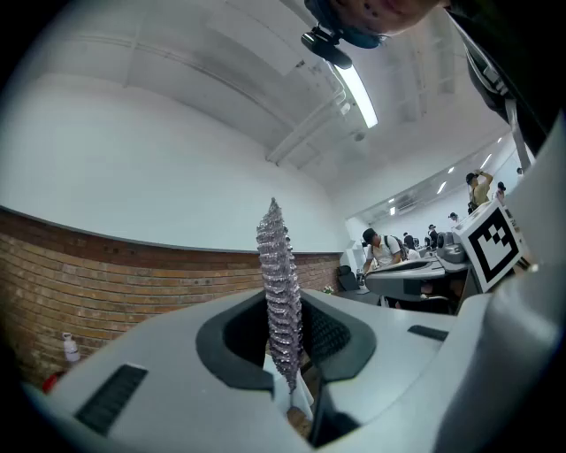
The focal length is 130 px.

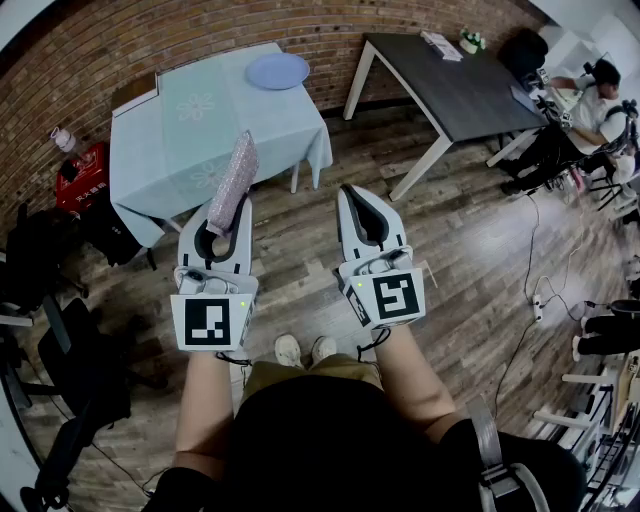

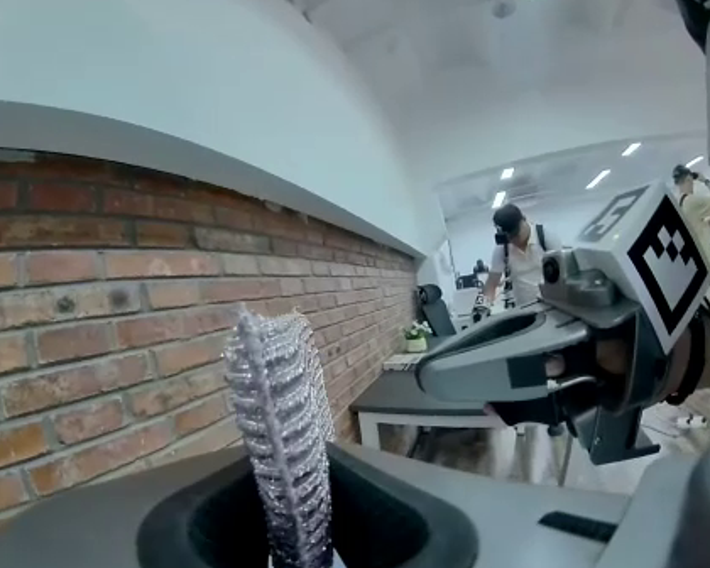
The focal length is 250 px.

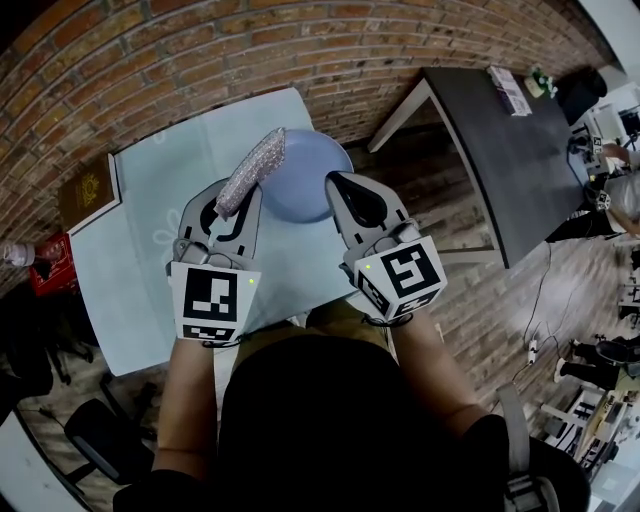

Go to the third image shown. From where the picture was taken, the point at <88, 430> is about 0.7 feet away.
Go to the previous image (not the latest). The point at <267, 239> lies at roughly 2.2 feet from the camera.
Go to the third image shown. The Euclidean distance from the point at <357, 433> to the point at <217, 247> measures 2.7 feet.
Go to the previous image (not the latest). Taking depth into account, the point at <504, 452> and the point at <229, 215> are 6.6 feet apart.
